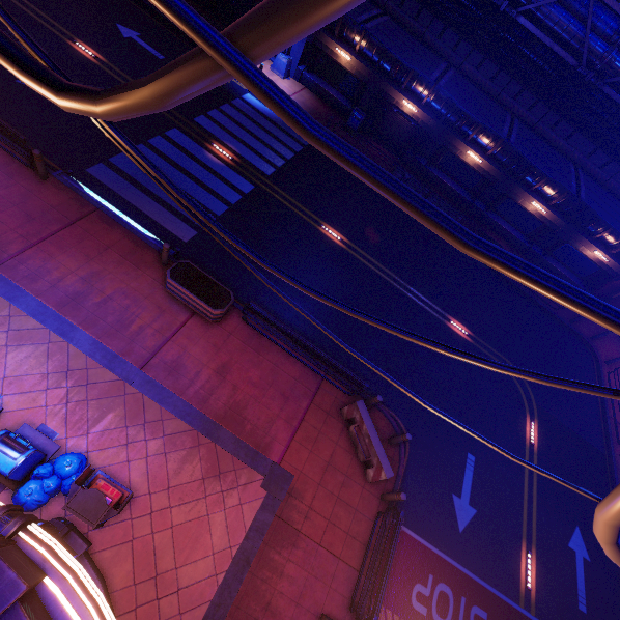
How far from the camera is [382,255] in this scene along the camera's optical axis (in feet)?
56.5

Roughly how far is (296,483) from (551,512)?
1132 centimetres

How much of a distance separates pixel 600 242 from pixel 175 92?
27964 millimetres

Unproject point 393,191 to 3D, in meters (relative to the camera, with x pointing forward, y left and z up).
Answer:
(1.51, -0.37, 0.53)

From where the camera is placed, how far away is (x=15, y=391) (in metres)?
8.19

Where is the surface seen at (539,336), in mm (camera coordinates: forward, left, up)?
(19577, -13390, -1562)

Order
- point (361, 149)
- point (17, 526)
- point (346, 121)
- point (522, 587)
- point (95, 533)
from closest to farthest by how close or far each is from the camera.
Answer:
point (17, 526)
point (95, 533)
point (522, 587)
point (361, 149)
point (346, 121)

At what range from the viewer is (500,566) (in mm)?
11497

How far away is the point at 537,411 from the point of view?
16.3 m

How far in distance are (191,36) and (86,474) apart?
327 inches

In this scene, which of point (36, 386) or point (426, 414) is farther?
point (426, 414)

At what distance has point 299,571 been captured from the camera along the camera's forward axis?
28.9ft

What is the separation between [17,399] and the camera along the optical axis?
26.7 ft

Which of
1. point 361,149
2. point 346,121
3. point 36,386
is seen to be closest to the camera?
point 36,386

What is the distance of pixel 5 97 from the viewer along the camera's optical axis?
1253 cm

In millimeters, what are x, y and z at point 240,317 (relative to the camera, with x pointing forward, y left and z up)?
(11839, 2518, -288)

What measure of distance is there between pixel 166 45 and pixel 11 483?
71.3 feet

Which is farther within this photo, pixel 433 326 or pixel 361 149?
pixel 361 149

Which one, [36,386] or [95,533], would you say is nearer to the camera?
[95,533]

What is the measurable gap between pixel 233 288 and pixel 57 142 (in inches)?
341

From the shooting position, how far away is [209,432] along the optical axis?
9559 millimetres

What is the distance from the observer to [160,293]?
11.0 metres

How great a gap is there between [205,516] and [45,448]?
4.25m
